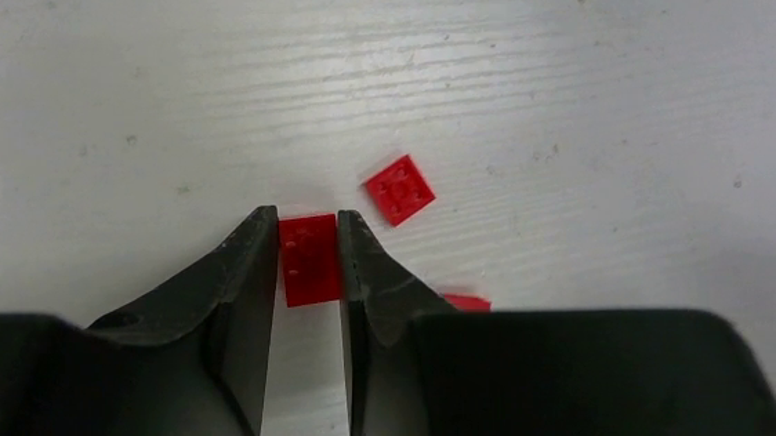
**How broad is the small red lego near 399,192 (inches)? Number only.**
0.6

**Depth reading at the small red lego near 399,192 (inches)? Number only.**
6.3

